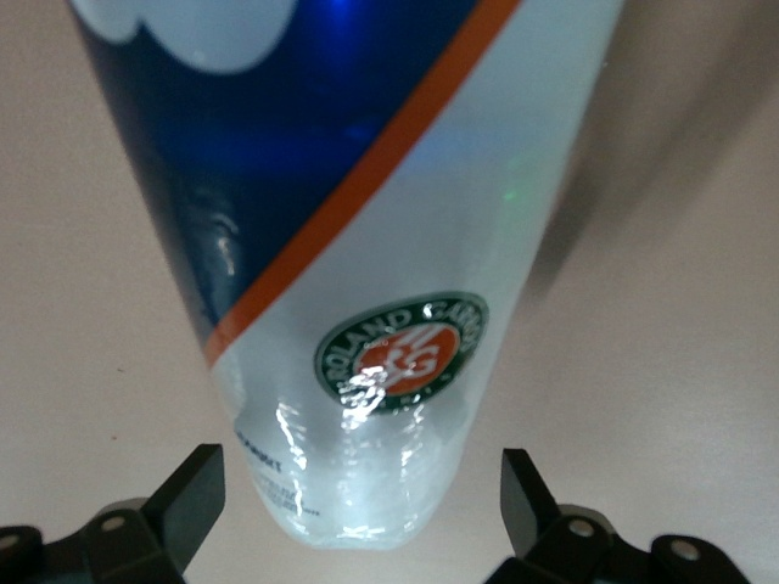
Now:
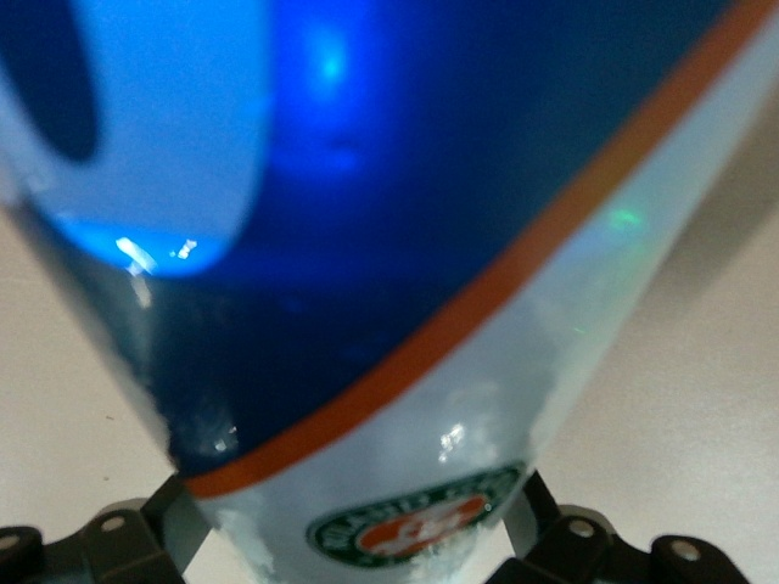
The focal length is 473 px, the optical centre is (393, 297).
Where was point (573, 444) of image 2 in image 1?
[552, 385]
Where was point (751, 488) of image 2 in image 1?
[715, 427]
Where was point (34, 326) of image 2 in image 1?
[54, 274]
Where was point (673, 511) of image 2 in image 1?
[648, 456]
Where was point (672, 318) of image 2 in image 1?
[632, 251]
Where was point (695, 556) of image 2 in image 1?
on the gripper
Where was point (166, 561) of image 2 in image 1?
on the gripper
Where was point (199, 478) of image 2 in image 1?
on the gripper
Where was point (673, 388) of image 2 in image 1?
[638, 323]
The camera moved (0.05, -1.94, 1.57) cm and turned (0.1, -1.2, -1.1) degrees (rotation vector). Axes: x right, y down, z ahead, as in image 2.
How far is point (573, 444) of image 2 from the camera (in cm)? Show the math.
Same point in image 1: (552, 385)
Lens distortion: small
Without the rotation = (552, 385) rotated by (-0.1, 1.2, 1.1) degrees = (561, 390)
Parallax in y = 390 - 444 = -54 px
Pixels from centre = 390 - 297 = 93 px
Depth = (focal length × move down - pixels from centre × move ahead) / parallax = (473 × (-1.94) - 93 × 1.57) / (-54) = (-917.62 - 146.01) / (-54) = -1063.63 / (-54) = 19.7 cm
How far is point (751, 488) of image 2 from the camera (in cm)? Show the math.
Same point in image 1: (715, 427)
Lens distortion: small
Without the rotation = (715, 427) rotated by (-0.1, 1.2, 1.1) degrees = (727, 436)
Parallax in y = 436 - 488 = -52 px
Pixels from centre = 436 - 297 = 139 px
Depth = (focal length × move down - pixels from centre × move ahead) / parallax = (473 × (-1.94) - 139 × 1.57) / (-52) = (-917.62 - 218.23) / (-52) = -1135.85 / (-52) = 21.8 cm
